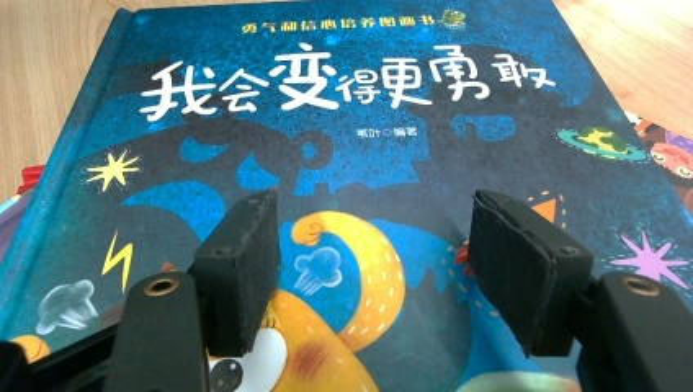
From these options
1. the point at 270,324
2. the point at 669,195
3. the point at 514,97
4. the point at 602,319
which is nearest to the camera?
the point at 602,319

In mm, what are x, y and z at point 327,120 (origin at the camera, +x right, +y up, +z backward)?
(-7, 29, -135)

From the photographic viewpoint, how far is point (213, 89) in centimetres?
14.5

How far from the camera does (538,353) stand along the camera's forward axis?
69 millimetres

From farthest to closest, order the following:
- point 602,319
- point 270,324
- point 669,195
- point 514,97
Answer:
1. point 514,97
2. point 669,195
3. point 270,324
4. point 602,319

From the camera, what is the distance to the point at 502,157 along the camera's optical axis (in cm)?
12.6

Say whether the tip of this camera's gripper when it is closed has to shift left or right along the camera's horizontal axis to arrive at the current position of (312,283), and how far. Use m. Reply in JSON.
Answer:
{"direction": "left", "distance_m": 0.018}

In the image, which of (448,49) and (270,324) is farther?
(448,49)

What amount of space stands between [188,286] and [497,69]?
0.145 metres

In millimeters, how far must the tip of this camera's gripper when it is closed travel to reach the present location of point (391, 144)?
31

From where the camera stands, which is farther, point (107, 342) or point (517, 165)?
point (517, 165)

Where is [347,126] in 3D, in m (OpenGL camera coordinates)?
(0.001, 0.026, -0.133)

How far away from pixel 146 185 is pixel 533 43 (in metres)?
0.170

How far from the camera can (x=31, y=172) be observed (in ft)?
0.477

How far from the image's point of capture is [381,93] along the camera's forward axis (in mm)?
142

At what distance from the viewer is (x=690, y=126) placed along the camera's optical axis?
17.0cm

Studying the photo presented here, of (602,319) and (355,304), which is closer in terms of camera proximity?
(602,319)

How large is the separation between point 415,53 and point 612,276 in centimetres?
12.2

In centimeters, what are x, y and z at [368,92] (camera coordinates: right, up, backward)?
(0.9, 4.2, -14.3)

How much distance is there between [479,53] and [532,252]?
0.381 ft

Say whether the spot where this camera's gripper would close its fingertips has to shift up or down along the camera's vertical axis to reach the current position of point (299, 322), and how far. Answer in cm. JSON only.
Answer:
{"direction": "down", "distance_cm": 2.8}

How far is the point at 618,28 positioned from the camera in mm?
210

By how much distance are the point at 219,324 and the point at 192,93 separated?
0.108m

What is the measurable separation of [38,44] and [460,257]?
0.852 ft

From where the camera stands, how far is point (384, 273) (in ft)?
0.342

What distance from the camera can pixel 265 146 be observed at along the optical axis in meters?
0.129

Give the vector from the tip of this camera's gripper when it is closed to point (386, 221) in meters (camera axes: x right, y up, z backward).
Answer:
(0.004, -0.002, -0.001)
